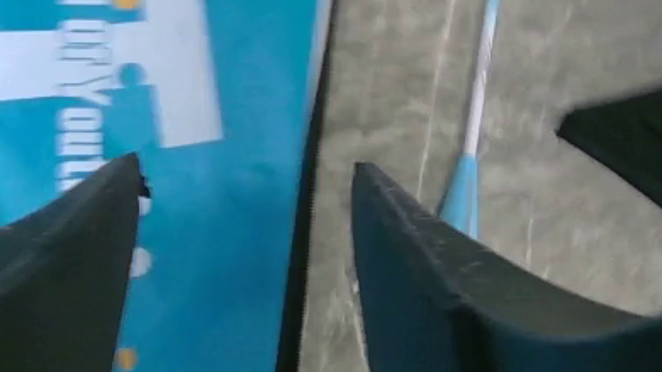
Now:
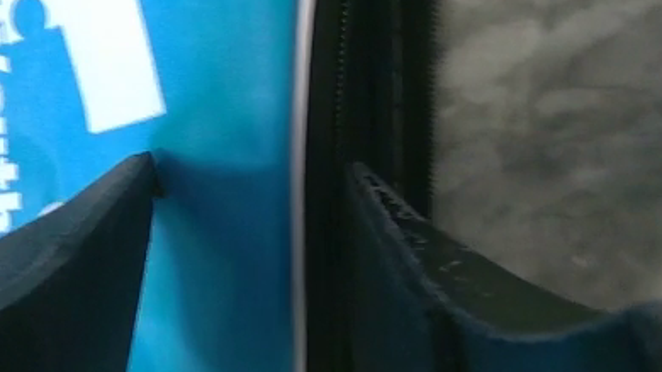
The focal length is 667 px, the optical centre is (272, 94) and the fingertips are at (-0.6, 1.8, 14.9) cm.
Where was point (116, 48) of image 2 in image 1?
[193, 105]
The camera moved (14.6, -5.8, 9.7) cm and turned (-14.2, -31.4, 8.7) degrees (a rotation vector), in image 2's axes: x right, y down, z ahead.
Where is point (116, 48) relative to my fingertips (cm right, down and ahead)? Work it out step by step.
Match in image 1: (193, 105)
Lens distortion: small
With the camera's turn undone = (193, 105) rotated by (14.2, 31.4, -8.7) degrees = (571, -91)
Shift in x = 571 − 116 = 455 px
Pixels from centre = 571 − 272 = 299 px
Depth = (focal length × move right − pixels from centre × move ahead) / shift = (667 × 14.6 − 299 × 9.7) / 455 = (9738.2 − 2900.3) / 455 = 6837.9 / 455 = 15.0 cm
Right of the camera = (x − centre x) × depth / focal length = (116 − 272) × 15.0 / 667 = -3.5 cm
Down from the camera = (y − centre y) × depth / focal length = (48 − 94) × 15.0 / 667 = -1.0 cm
Offset = (right, down, depth) − fingertips = (-3.5, -1.0, 15.0) − (-0.6, 1.8, 14.9) = (-2.9, -2.8, 0.1) cm
Between the fingers? no
